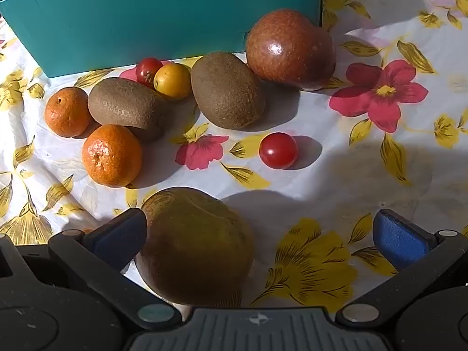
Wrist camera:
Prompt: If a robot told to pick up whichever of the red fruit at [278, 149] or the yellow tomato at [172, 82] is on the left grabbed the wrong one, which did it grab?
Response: the red fruit

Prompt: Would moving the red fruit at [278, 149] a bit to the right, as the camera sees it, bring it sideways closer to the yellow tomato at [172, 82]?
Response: no

